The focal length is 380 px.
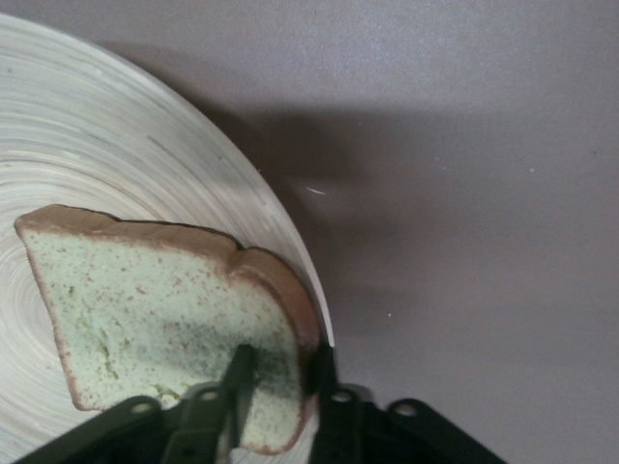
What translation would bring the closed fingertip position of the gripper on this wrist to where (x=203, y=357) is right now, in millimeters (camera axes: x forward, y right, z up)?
(0, -37, 5)

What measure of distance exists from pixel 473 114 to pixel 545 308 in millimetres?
107

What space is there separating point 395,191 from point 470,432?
0.515 ft

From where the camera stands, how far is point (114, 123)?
14.7 cm

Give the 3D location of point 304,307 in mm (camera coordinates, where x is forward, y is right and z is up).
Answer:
(150, -3, -30)

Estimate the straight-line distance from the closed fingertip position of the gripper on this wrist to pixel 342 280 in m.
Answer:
0.06

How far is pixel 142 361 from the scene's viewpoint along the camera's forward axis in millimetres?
174

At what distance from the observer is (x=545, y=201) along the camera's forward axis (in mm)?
172

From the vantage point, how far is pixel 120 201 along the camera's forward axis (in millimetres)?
167

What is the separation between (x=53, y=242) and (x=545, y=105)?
218mm

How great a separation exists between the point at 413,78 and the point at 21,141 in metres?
0.17

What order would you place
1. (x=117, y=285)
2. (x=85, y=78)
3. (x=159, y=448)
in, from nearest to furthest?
(x=159, y=448)
(x=85, y=78)
(x=117, y=285)

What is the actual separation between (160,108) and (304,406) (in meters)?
0.13

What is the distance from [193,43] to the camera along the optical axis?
16.3 centimetres

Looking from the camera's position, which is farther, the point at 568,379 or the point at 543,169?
the point at 568,379

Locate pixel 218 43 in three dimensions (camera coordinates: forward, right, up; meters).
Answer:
(0.162, -0.041, 0.083)

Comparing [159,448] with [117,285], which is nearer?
[159,448]

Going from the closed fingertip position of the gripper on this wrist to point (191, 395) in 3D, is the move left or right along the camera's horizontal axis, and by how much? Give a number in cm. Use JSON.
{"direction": "left", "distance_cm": 2.7}

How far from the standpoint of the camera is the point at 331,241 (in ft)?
0.62

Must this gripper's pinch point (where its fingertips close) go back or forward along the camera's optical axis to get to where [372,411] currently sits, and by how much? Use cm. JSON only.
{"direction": "back", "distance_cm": 4.7}

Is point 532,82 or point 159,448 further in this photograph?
point 532,82

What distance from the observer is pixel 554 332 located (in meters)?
0.19

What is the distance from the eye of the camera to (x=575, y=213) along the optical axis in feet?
0.56

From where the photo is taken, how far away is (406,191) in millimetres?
177

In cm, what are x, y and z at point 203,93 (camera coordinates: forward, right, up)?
(17.0, -5.0, 6.4)

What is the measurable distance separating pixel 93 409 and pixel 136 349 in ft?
0.18

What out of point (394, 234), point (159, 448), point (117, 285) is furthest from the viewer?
point (394, 234)
